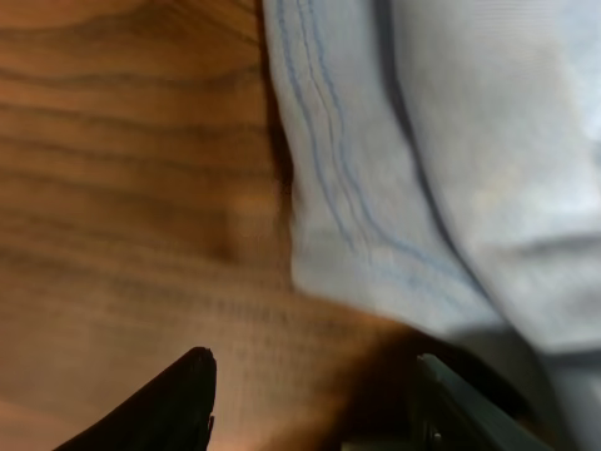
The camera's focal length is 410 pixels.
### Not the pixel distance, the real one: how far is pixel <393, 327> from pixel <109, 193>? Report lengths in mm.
97 mm

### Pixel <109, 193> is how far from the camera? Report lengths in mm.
115 mm

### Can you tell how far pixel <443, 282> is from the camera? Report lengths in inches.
5.1 in

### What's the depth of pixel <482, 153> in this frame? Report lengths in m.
0.116 m

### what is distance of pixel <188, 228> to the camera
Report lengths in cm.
12.0 cm

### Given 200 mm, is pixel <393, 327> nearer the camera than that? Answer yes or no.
yes

